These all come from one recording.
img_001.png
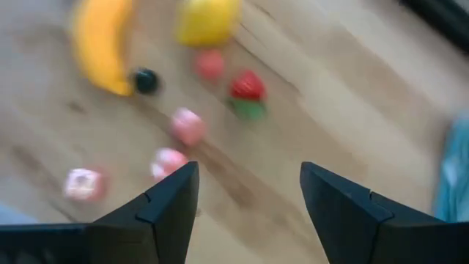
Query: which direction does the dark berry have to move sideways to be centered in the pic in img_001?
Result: right
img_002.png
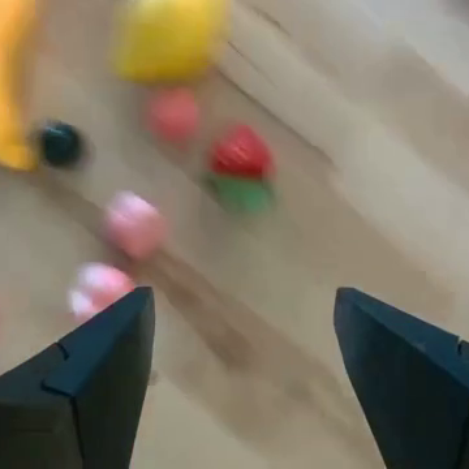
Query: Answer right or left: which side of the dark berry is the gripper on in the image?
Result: right
